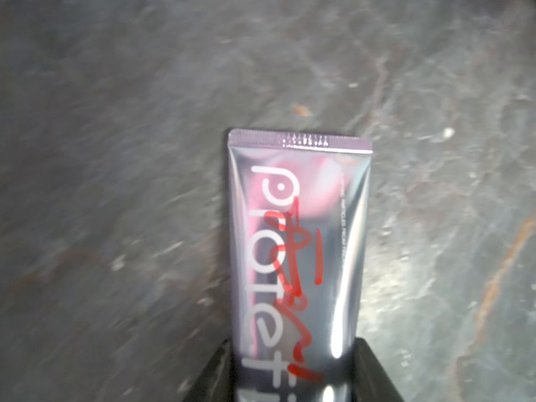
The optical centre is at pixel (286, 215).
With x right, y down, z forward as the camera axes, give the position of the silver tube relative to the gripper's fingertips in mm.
[4, -63, 3]
